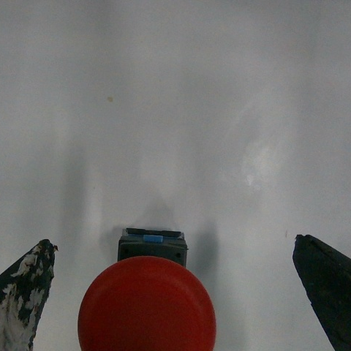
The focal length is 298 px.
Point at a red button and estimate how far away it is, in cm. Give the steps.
Location: (146, 308)
Endpoints: (81, 303), (211, 303)
Span in the image = 211 - 81 = 130 px
Real span ~ 3.6 cm
Depth = focal length * real span / span in the image = 298 * 3.6 / 130 = 8.3 cm
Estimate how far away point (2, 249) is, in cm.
15.3
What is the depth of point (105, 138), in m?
0.153
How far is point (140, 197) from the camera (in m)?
0.151
